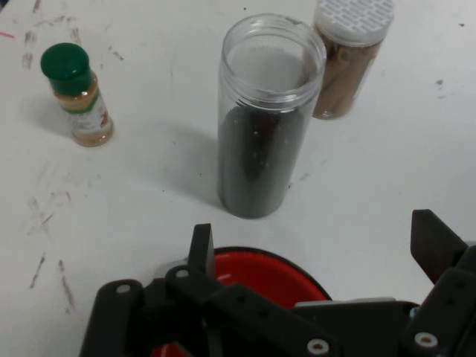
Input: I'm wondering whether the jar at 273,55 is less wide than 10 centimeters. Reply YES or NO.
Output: YES.
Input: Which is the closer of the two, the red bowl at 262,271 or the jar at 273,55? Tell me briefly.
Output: The jar is in front.
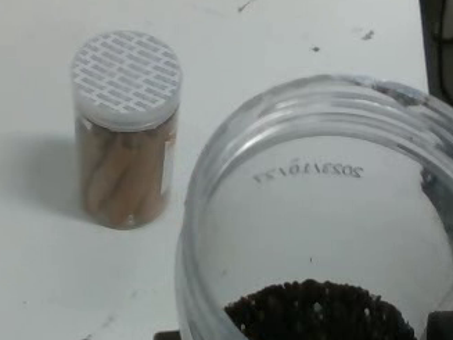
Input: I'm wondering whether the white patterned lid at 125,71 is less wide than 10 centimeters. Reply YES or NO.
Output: YES.
